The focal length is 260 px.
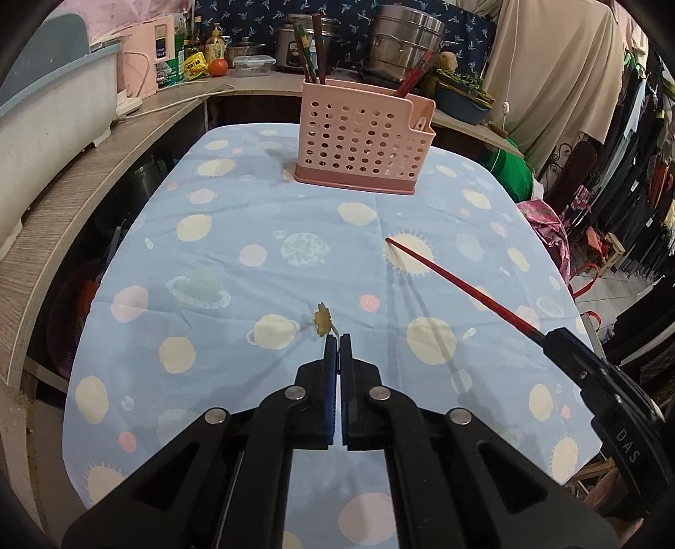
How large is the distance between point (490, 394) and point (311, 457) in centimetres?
17.7

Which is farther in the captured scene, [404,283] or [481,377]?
[404,283]

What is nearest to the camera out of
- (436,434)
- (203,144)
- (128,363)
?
(436,434)

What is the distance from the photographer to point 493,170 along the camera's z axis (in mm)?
921

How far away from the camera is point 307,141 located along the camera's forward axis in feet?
1.018

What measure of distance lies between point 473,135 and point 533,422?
0.855 meters

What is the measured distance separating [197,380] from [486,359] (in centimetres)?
27.1

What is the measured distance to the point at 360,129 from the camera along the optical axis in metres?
0.292

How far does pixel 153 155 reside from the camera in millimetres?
477

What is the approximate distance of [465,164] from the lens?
20.90 inches

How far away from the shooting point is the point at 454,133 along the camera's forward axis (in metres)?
0.798

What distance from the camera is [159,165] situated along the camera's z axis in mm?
520

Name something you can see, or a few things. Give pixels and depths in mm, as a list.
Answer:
- pink holder (359, 139): 305 mm
- small gold fork (324, 324): 225 mm

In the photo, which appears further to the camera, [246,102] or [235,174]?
[246,102]

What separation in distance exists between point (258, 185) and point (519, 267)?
40.3 centimetres

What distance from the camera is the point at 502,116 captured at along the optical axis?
31.55 inches

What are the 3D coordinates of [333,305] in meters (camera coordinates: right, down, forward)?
(-0.005, 0.029, 0.241)

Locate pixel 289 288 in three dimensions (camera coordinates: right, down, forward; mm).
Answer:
(-47, 14, 244)
